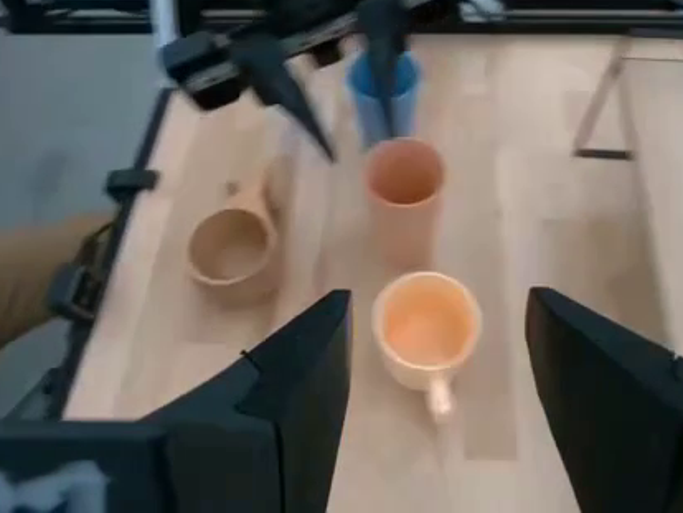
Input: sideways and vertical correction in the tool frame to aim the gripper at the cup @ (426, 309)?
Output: right by 2.5 cm, then down by 19.7 cm
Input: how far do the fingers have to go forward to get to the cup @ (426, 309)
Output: ~33.9 cm
